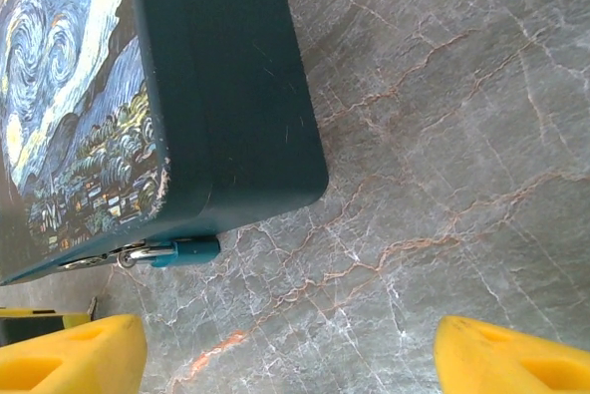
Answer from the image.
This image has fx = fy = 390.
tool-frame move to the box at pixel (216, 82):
2.2 cm to the left; 4.9 cm up; 5.1 cm forward.
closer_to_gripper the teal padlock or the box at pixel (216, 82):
The box.
